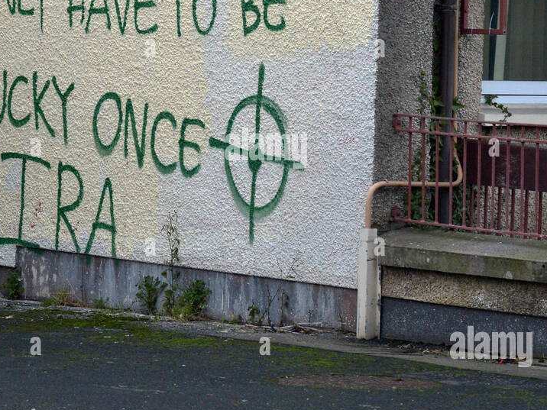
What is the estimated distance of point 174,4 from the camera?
19.0 metres

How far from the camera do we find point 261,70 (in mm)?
18166

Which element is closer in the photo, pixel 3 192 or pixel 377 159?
pixel 377 159

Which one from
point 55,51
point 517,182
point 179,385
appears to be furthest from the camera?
point 55,51

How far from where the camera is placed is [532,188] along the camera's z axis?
55.8 ft

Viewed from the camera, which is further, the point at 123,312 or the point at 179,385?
the point at 123,312

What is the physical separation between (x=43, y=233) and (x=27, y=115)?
86 cm

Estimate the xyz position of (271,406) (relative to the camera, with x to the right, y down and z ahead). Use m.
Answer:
(-0.01, 0.94, 13.42)

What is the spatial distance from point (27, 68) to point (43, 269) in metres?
1.45

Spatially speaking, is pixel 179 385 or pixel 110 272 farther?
pixel 110 272

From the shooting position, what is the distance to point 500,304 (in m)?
16.5

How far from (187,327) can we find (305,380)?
364 centimetres

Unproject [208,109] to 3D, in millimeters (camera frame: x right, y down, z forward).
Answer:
(-424, -620, 18729)

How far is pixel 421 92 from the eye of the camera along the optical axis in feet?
58.6

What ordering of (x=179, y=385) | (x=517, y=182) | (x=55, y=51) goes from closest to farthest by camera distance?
(x=179, y=385)
(x=517, y=182)
(x=55, y=51)

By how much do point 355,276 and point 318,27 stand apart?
154cm

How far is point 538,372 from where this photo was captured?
15.6 m

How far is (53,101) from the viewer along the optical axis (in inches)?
803

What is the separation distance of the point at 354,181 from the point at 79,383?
3531 millimetres

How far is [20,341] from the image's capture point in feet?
56.0

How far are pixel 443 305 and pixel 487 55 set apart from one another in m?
2.78

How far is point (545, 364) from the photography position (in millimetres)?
16089

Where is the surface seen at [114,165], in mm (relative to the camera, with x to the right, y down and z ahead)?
(-1094, -273, 19808)
